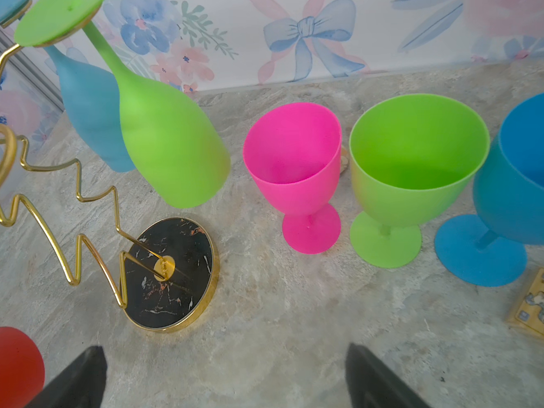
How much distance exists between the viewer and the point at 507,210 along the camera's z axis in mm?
217

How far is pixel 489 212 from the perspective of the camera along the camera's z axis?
0.234 metres

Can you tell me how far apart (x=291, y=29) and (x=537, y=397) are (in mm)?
500

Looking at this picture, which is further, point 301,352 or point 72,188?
point 72,188

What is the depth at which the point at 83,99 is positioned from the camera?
24.3 cm

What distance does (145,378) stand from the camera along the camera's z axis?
33.0 centimetres

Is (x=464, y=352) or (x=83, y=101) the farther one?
(x=464, y=352)

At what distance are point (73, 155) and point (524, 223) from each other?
735 millimetres

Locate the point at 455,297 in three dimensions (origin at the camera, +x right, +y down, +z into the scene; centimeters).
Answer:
(18.2, 9.0, 31.8)

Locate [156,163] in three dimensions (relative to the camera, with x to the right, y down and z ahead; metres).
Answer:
(-0.096, -0.031, 0.213)

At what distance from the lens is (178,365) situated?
0.332 meters

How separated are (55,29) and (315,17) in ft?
1.337

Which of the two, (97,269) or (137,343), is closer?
(137,343)

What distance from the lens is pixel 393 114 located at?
245 millimetres

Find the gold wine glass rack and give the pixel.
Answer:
(171, 272)

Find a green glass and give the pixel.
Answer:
[167, 149]

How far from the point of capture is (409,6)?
1.381 ft

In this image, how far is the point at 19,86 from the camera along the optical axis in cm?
60.9

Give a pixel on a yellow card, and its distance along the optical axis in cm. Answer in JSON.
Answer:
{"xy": [543, 311], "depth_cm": 28.9}

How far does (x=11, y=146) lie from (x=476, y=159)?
0.278 metres

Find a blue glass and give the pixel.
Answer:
(93, 120)
